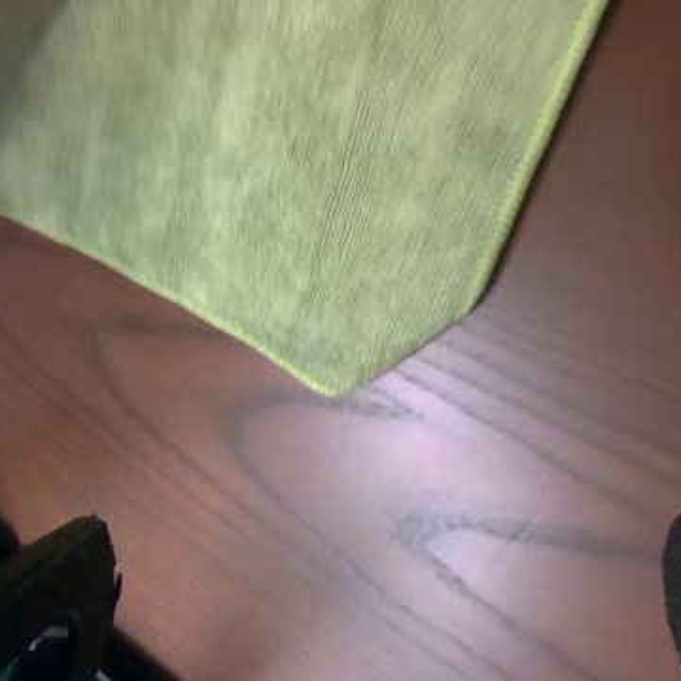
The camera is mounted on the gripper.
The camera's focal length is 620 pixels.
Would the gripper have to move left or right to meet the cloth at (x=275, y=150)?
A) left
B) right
A
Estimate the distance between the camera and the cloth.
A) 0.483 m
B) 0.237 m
B
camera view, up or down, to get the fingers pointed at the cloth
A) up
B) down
A
